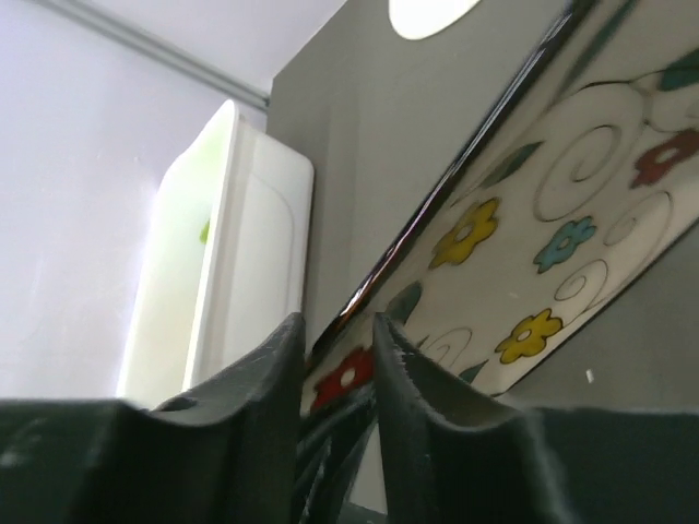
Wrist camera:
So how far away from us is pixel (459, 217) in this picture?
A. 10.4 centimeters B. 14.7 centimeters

B

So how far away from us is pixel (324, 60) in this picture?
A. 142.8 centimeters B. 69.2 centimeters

B

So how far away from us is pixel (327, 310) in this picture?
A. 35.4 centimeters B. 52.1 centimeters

B

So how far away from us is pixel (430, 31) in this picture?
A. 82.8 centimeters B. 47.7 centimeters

B

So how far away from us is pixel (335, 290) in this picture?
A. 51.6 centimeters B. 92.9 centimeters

A

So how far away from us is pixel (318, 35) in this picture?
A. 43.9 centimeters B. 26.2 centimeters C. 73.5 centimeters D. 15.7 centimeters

C

